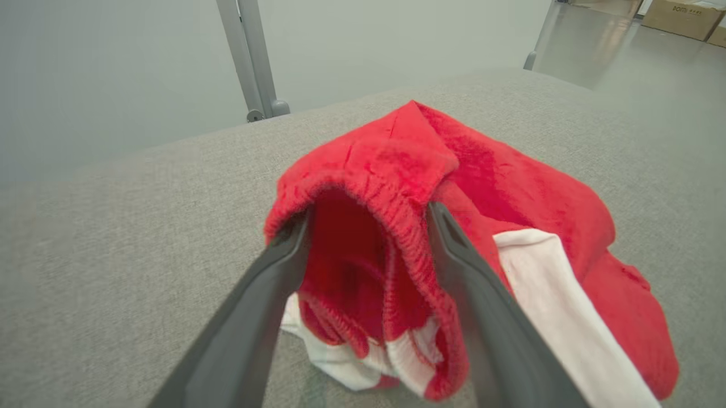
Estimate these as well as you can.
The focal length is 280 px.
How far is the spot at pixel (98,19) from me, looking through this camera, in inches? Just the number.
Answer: 15.2
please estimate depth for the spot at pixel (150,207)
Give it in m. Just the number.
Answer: 0.198
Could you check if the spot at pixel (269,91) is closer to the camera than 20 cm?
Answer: no
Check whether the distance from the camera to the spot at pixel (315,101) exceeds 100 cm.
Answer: no
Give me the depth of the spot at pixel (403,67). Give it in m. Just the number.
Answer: 0.757
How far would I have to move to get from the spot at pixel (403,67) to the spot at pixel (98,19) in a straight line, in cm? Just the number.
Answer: 63.5
